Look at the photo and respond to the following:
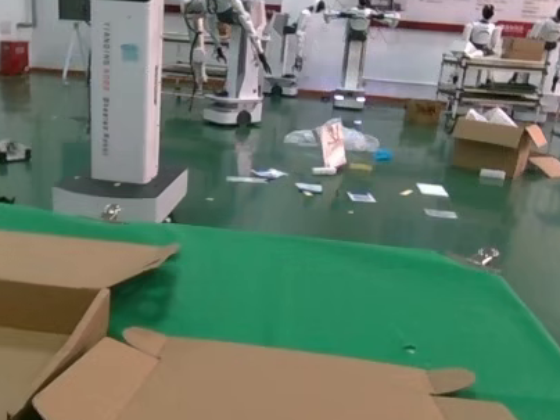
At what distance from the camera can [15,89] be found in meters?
6.645

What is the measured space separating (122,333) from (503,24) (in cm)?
736.4

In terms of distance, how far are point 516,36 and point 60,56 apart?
5884 mm

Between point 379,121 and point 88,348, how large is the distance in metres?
6.567

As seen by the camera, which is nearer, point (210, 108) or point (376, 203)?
point (376, 203)

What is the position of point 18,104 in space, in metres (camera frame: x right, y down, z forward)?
(-2.919, -1.181, 5.839)

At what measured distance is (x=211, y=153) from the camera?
4.567m

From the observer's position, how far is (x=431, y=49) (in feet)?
22.939

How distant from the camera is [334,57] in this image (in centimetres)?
706.9

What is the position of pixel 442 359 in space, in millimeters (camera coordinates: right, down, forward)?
(156, 144, 535)

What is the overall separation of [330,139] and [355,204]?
0.921 metres

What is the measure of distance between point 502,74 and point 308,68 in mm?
2321

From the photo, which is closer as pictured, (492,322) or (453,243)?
(492,322)

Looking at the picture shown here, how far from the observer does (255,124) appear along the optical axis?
19.355 feet

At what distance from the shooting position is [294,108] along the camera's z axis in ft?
23.258

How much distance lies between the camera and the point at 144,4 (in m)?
2.351

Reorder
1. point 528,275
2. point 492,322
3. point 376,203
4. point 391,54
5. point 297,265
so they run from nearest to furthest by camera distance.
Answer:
point 492,322 < point 297,265 < point 528,275 < point 376,203 < point 391,54

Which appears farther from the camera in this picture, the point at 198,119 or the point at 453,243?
the point at 198,119

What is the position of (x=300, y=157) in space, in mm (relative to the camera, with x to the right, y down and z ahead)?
(166, -455, 4739)

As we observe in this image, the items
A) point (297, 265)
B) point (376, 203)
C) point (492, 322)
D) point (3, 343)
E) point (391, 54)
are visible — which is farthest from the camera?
point (391, 54)

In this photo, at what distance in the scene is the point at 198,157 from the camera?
442.8cm

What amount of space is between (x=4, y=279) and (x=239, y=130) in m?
5.123

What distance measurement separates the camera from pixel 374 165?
15.505ft
